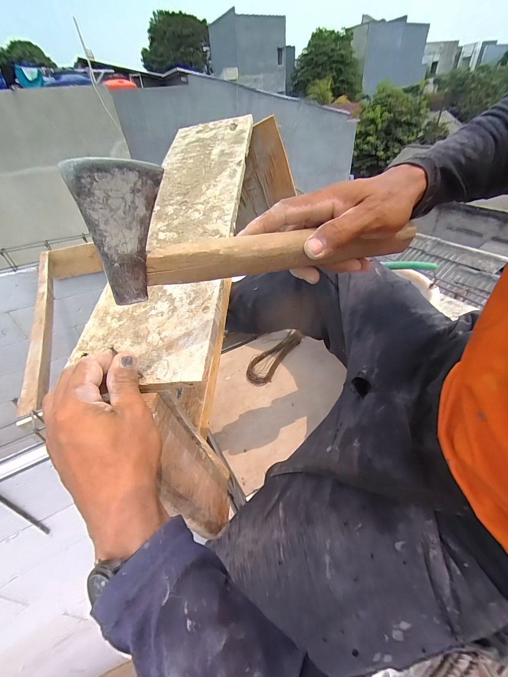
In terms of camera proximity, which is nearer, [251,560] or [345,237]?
[345,237]

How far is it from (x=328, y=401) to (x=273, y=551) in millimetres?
351

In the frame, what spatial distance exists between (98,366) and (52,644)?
1658 millimetres

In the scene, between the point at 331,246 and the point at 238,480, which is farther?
the point at 238,480

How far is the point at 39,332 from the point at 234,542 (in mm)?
961

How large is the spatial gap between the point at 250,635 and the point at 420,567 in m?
0.22

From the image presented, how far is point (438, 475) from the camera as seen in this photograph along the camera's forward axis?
329mm

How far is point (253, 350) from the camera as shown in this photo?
2.548ft

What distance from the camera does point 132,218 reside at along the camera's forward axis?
195 millimetres

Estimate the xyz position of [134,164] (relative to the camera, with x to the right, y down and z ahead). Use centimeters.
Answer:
(-7.7, -11.2, 18.0)

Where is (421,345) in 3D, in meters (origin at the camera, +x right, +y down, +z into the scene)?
(0.267, 0.011, 0.448)

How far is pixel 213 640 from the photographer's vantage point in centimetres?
15.6

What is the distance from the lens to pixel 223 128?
0.60 metres

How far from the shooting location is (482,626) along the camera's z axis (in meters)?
0.25

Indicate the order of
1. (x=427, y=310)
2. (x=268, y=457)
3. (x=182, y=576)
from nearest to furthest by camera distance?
1. (x=182, y=576)
2. (x=427, y=310)
3. (x=268, y=457)

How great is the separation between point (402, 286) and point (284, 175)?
41.6 centimetres

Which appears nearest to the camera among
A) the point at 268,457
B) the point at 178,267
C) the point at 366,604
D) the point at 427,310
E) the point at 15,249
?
the point at 178,267

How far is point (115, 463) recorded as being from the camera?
0.657ft

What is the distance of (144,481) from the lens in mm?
204

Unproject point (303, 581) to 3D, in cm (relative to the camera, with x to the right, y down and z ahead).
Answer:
(5.3, 25.9, 29.9)

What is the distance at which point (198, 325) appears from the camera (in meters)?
0.31

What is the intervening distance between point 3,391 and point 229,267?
7.935 ft

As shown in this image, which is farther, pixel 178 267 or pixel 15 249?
pixel 15 249
